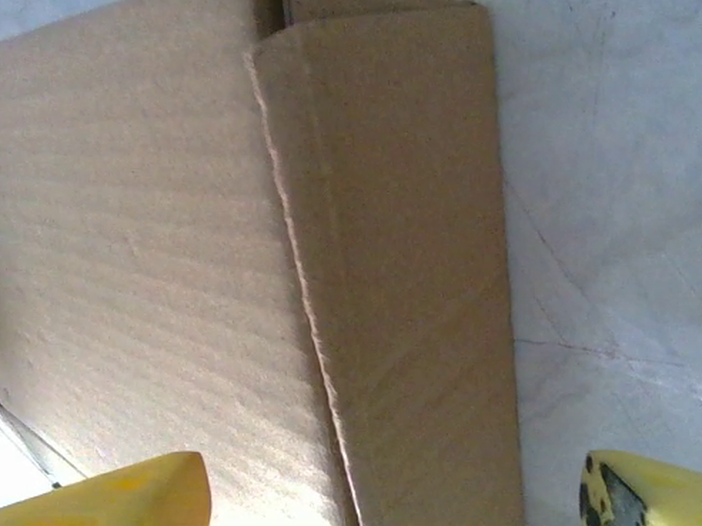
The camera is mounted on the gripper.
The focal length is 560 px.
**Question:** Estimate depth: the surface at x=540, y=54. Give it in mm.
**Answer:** 103 millimetres

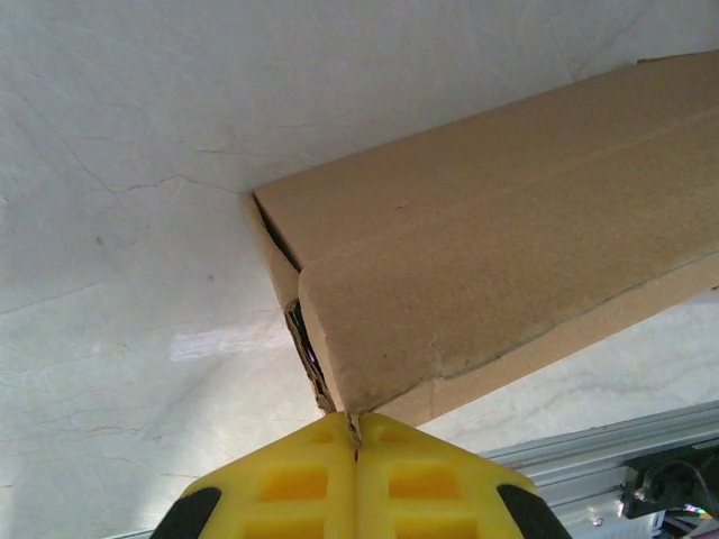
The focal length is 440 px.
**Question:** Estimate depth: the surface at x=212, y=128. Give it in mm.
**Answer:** 235 millimetres

